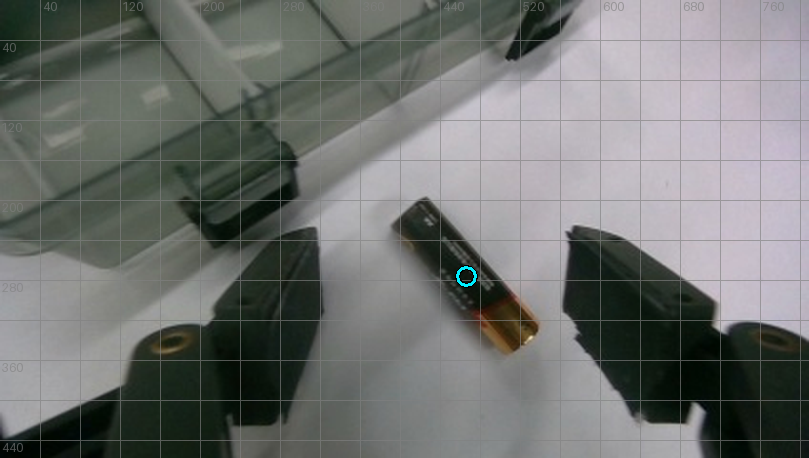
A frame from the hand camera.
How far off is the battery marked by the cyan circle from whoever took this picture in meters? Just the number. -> 0.114
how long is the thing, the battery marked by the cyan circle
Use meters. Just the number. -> 0.049
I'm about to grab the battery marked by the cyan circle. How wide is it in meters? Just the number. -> 0.014
